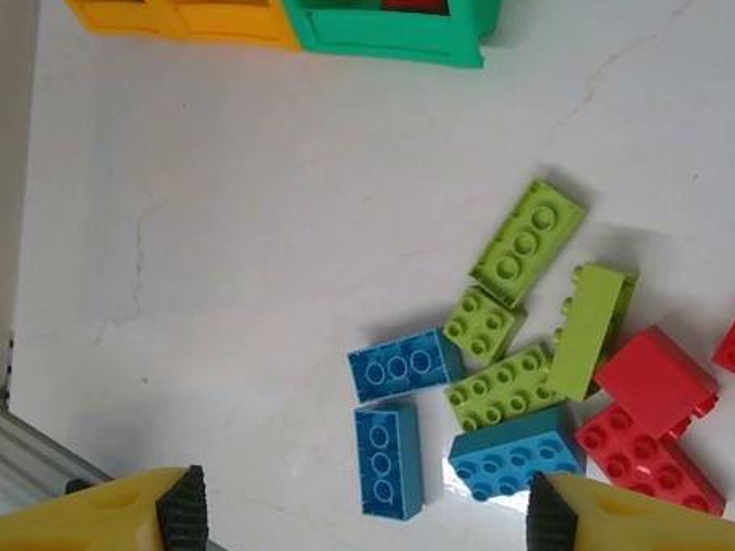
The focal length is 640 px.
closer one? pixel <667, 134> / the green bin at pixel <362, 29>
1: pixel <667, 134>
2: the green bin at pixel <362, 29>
1
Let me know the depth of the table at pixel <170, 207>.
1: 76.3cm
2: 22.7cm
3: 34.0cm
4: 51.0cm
4
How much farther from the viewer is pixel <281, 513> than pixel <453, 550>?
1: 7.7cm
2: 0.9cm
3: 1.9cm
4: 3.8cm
1
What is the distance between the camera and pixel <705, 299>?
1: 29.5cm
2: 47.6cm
1
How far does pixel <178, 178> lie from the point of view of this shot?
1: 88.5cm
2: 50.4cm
2
